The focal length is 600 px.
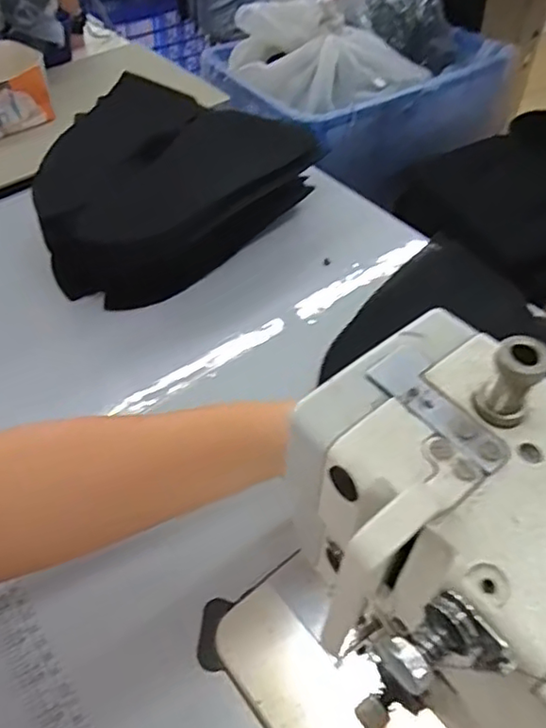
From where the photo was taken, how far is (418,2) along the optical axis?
4.220ft

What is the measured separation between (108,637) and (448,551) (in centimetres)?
27.3

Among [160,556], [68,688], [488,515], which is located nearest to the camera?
[488,515]

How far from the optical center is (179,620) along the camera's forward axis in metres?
0.40

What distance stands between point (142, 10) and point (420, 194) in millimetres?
1275

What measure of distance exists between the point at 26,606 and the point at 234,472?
162 millimetres

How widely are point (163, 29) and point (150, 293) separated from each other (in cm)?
188.2

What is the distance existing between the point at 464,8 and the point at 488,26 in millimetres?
92

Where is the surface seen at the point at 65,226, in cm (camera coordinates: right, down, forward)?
(-17.4, -11.5, 48.6)

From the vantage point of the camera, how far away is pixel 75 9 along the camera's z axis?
83.3 cm

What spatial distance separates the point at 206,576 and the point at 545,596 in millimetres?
272

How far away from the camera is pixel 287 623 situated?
15.48 inches

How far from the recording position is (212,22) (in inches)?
60.85

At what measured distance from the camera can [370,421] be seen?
21.7 centimetres

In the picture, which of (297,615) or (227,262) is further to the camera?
(227,262)

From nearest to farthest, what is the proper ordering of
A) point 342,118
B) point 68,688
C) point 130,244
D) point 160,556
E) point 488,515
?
point 488,515 < point 68,688 < point 160,556 < point 130,244 < point 342,118

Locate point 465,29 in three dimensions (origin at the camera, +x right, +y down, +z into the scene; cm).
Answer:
(45.3, -79.2, 140.3)

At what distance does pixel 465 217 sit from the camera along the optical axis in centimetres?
115.2

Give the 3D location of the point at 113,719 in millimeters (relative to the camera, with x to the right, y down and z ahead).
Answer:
(-92, 203, 358)

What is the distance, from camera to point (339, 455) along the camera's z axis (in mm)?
213

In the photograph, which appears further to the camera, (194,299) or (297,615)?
(194,299)

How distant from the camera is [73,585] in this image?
405mm

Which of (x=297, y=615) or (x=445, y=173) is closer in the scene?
(x=297, y=615)
